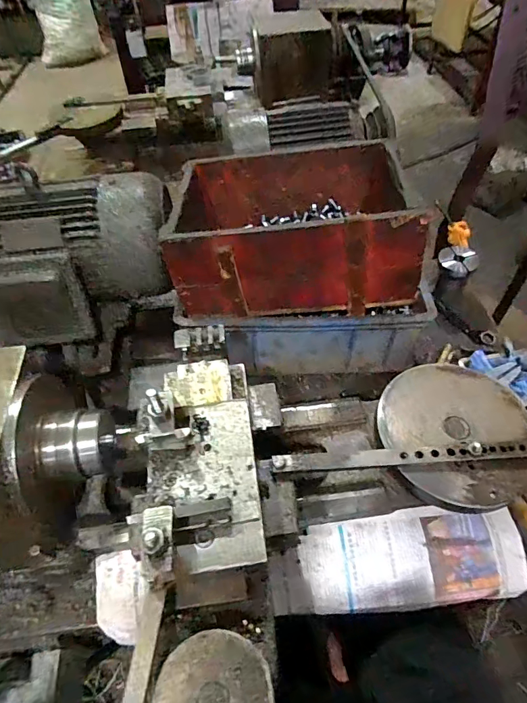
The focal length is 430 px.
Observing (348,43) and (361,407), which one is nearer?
(361,407)

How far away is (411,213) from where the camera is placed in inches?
21.12

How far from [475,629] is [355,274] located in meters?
1.078

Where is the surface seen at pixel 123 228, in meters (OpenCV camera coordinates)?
(-0.198, -0.175, 0.610)

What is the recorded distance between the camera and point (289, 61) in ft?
3.440

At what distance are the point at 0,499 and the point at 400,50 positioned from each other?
4.320ft

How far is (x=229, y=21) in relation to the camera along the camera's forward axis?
235.8 cm

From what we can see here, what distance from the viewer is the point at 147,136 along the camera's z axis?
116.0 cm

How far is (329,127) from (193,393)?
2.100ft

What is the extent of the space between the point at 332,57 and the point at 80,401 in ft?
3.315

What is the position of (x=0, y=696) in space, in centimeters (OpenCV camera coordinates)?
(-33.0, 43.2, 54.0)

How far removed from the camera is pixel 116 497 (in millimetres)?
553

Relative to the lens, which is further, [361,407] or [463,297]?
[463,297]

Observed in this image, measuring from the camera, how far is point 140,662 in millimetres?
368

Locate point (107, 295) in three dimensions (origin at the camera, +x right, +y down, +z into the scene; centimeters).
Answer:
(-23.1, -8.3, 63.6)

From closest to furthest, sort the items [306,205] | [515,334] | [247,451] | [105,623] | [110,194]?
[247,451] → [105,623] → [110,194] → [306,205] → [515,334]

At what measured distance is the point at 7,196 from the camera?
620 millimetres

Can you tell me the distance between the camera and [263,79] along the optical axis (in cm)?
109.5

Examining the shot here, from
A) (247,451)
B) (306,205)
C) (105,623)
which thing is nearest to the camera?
(247,451)

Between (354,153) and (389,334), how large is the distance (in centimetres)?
31.5

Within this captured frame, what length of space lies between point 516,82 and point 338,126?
1.866 meters

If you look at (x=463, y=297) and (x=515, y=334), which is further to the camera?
(x=515, y=334)

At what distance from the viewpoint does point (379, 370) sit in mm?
758
